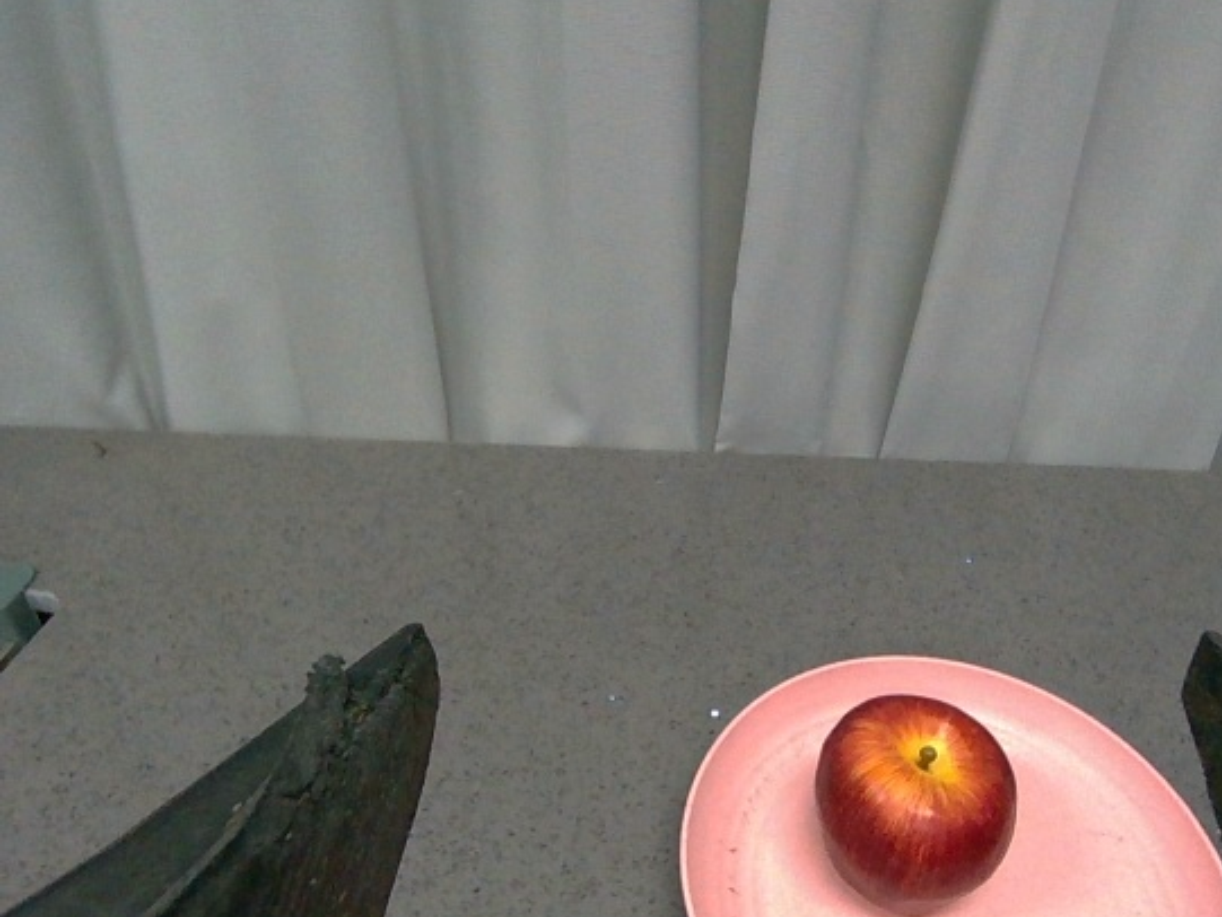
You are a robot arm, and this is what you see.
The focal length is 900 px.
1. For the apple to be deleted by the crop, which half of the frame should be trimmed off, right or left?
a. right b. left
a
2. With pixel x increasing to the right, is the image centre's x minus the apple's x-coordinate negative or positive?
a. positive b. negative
b
